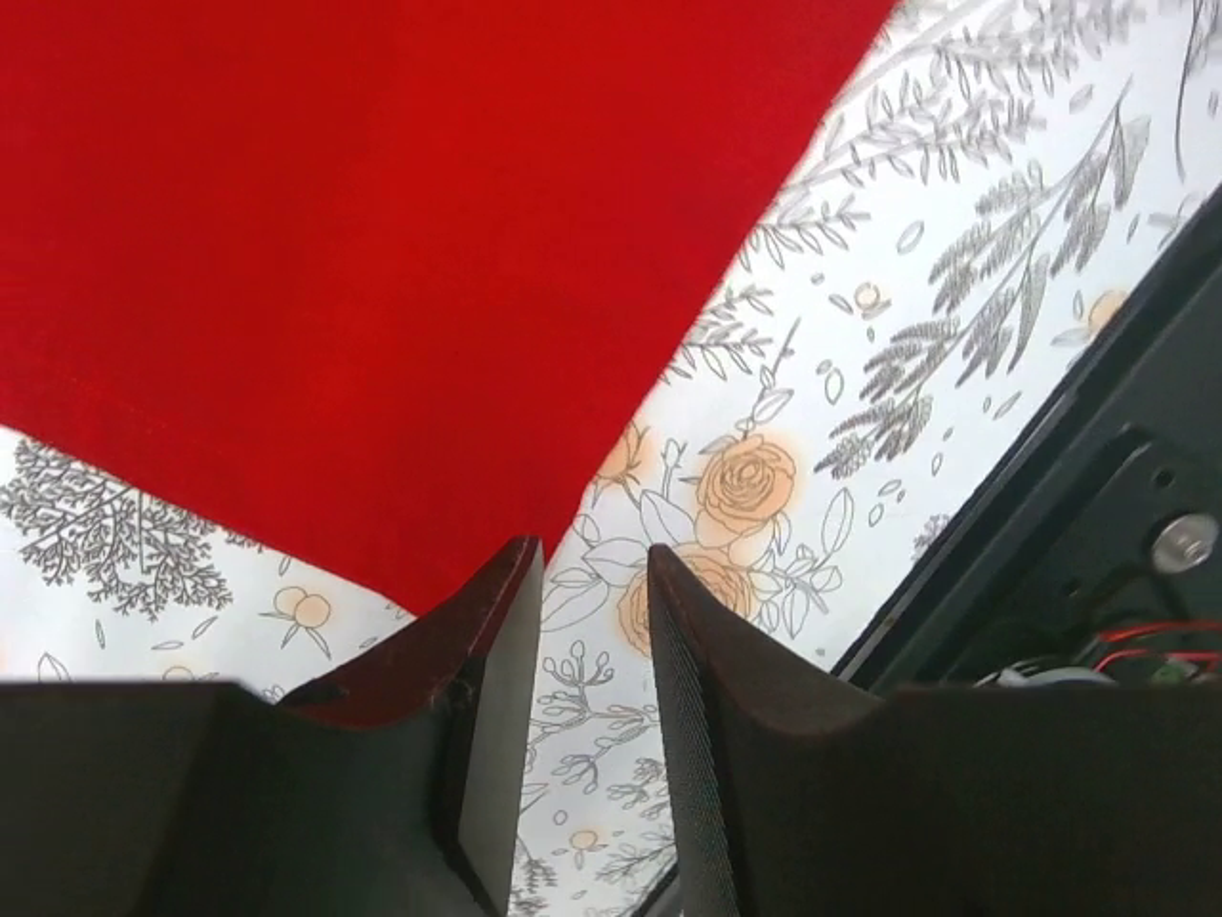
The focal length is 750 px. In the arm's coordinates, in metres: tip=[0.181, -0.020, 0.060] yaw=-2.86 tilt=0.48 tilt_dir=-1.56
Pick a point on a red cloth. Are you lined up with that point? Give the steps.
Red cloth: pixel (354, 268)
Going straight down, the gripper lands at: (566, 463)
Gap right in the picture ~ -0.047 m
Gap up in the picture ~ 0.050 m
Picture right, in the arm's axes = (cos(yaw), sin(yaw)) = (cos(-2.86), sin(-2.86)) = (-0.961, -0.278)
Picture up, in the arm's axes = (-sin(yaw), cos(yaw)) = (0.278, -0.961)
Move = gap right * picture right + gap up * picture up = -0.047 * (-0.961, -0.278) + 0.050 * (0.278, -0.961) = (0.059, -0.035) m
Target = tip + move = (0.181, -0.020) + (0.059, -0.035) = (0.240, -0.055) m
Length of the move = sqrt(0.059**2 + (-0.035)**2) = 0.069 m
Lined up (within 0.02 m)? 0.069 >= 0.02, so no
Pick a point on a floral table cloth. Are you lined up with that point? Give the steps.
Floral table cloth: pixel (1016, 151)
Going straight down, the gripper lands at: (566, 463)
Gap right in the picture ~ 0.107 m
Gap up in the picture ~ 0.074 m
Picture right, in the arm's axes = (cos(yaw), sin(yaw)) = (cos(-2.86), sin(-2.86)) = (-0.961, -0.278)
Picture up, in the arm's axes = (-sin(yaw), cos(yaw)) = (0.278, -0.961)
Move = gap right * picture right + gap up * picture up = 0.107 * (-0.961, -0.278) + 0.074 * (0.278, -0.961) = (-0.082, -0.101) m
Target = tip + move = (0.181, -0.020) + (-0.082, -0.101) = (0.099, -0.121) m
Length of the move = sqrt((-0.082)**2 + (-0.101)**2) = 0.130 m
Lined up (within 0.02 m)? 0.130 >= 0.02, so no
